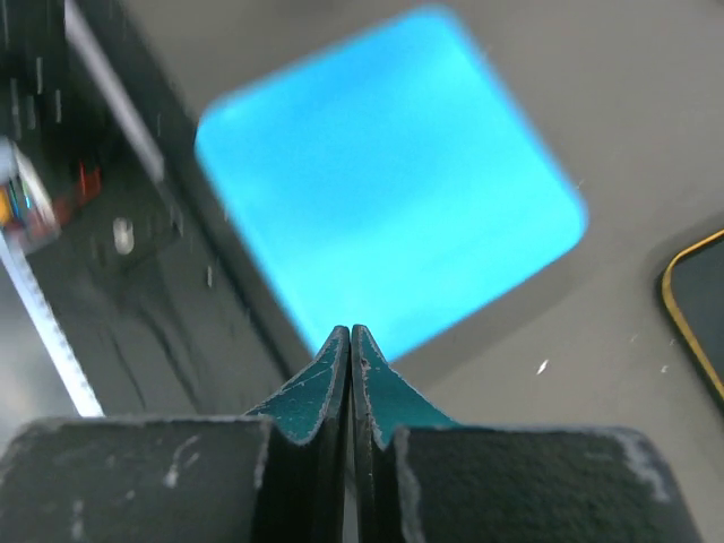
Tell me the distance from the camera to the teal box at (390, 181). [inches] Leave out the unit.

10.4

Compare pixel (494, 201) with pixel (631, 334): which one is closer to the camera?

pixel (494, 201)

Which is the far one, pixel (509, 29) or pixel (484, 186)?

pixel (509, 29)

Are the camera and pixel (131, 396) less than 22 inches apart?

yes

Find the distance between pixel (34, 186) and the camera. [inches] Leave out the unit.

12.6

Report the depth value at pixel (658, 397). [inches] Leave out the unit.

12.3

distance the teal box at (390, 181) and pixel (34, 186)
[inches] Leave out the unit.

10.4

